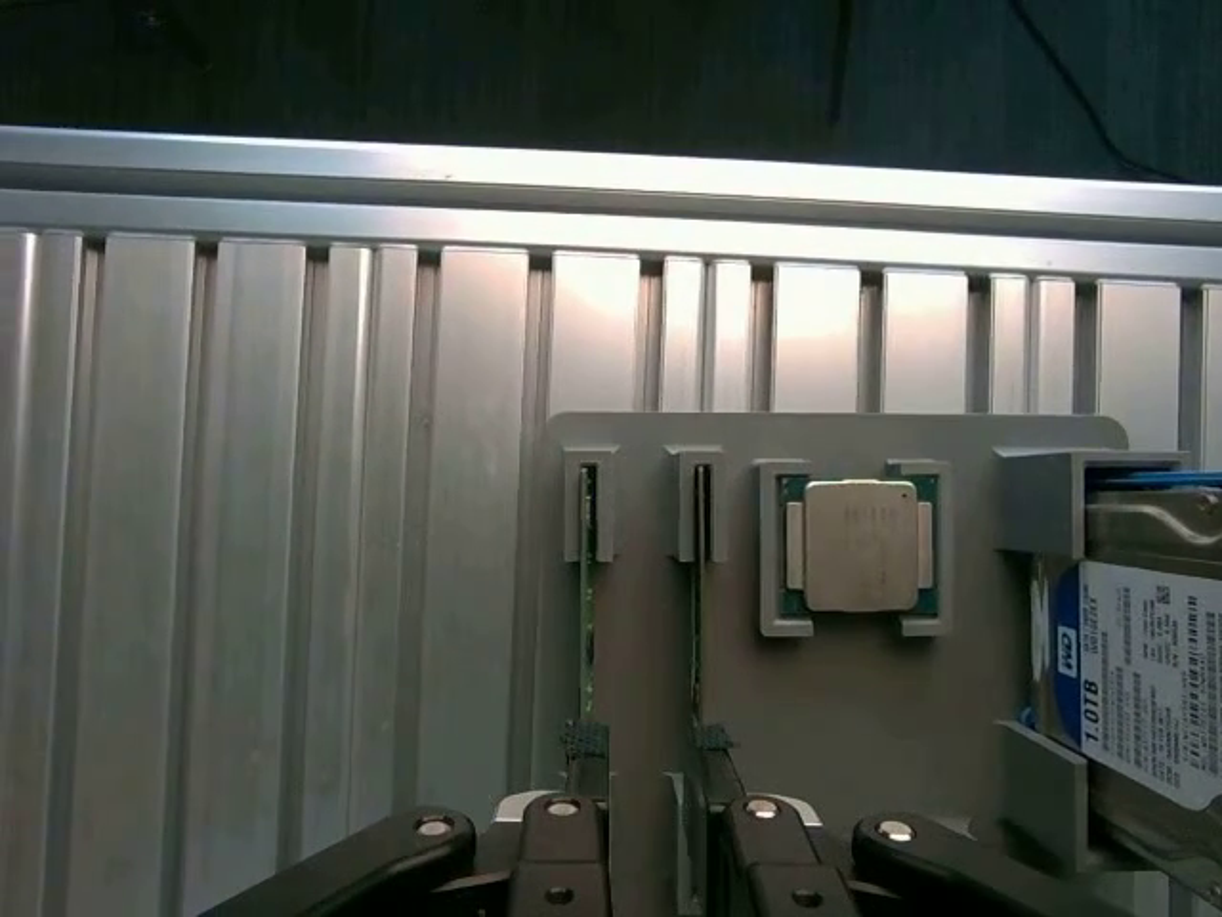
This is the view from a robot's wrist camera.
range to the square silver processor at pixel [863, 526]: 24.6 centimetres
the square silver processor at pixel [863, 526] est. width: 3.8 centimetres
